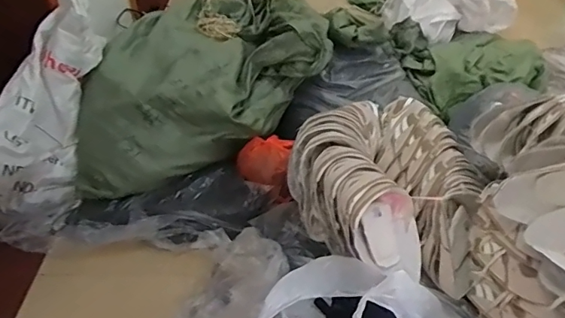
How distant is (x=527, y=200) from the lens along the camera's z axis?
0.784 metres

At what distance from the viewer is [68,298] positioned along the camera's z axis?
43.43 inches

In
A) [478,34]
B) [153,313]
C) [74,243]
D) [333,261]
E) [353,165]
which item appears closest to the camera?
[333,261]

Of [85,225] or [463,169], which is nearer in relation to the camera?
[463,169]

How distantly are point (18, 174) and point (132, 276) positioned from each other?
0.388 meters

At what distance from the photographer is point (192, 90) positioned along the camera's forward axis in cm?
120.0

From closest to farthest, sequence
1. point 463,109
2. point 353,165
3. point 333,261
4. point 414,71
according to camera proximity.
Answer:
point 333,261, point 353,165, point 463,109, point 414,71

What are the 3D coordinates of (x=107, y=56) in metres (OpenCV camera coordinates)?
(-0.496, -0.293, 1.326)

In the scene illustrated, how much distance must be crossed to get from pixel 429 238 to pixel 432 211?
0.195 feet

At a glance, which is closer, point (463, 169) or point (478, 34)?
point (463, 169)

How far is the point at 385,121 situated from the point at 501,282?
46.3 cm

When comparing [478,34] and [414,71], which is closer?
[414,71]

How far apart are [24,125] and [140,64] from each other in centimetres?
38.3

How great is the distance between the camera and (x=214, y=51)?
1414 mm

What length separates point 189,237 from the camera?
120.5 cm

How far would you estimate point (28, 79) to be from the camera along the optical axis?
1.101m

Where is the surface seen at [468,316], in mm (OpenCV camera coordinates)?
(365, 310, 873)

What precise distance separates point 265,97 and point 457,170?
567 mm

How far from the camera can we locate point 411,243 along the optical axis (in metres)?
0.943

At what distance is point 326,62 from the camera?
1.363 meters

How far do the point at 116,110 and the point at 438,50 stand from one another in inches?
45.91

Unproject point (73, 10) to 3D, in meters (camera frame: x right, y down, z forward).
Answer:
(-0.519, -0.369, 1.164)

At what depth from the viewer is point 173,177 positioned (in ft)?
4.419
